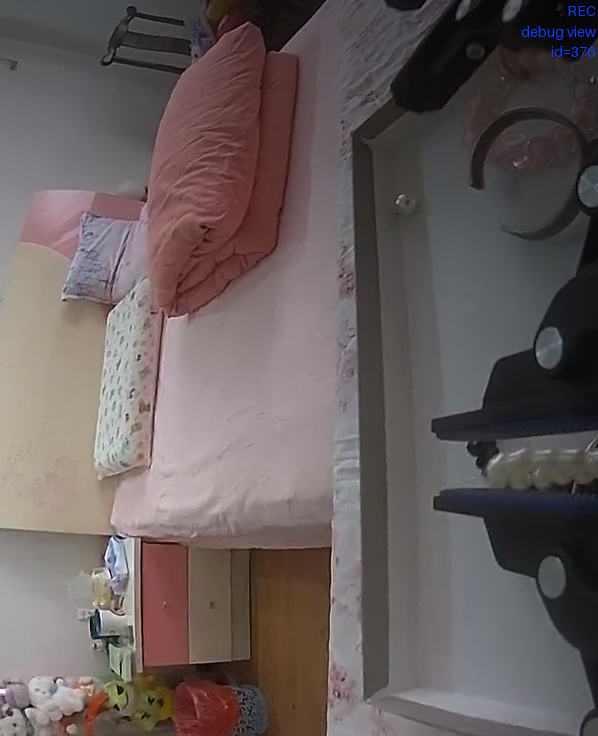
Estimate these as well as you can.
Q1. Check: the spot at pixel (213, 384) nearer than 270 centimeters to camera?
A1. yes

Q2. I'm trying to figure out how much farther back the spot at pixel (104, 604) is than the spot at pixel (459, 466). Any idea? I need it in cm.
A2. 144 centimeters

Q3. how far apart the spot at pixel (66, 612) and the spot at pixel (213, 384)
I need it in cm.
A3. 119 centimeters

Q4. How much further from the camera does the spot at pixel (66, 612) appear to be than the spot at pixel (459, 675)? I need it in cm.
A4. 153 centimeters

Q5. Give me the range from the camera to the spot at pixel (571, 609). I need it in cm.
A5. 6 centimeters

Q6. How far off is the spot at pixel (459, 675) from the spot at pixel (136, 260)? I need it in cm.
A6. 195 centimeters

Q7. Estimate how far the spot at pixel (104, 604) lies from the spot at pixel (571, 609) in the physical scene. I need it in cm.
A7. 195 centimeters

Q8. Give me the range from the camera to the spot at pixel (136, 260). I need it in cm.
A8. 194 centimeters

